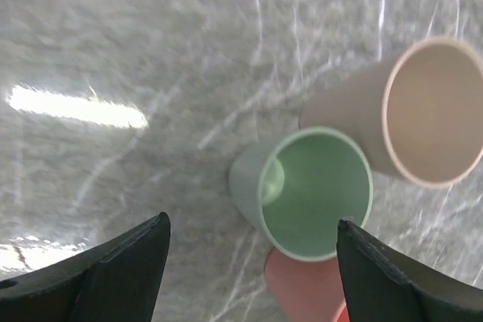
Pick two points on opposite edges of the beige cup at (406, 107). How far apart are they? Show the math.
Actual span ≈ 8.5 cm
Edges: (372, 168), (447, 37)
Span in the image = sqrt((447 - 372)^2 + (168 - 37)^2) = 151 px
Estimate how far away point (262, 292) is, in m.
0.316
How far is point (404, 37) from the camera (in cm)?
34.2
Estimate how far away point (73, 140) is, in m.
0.247
